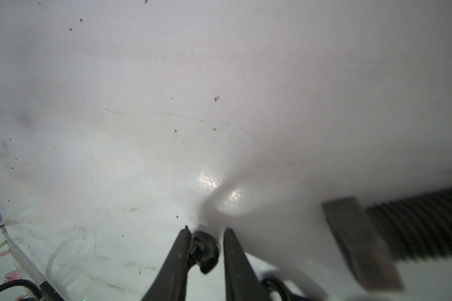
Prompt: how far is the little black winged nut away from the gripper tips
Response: About 1.2 cm from the little black winged nut.

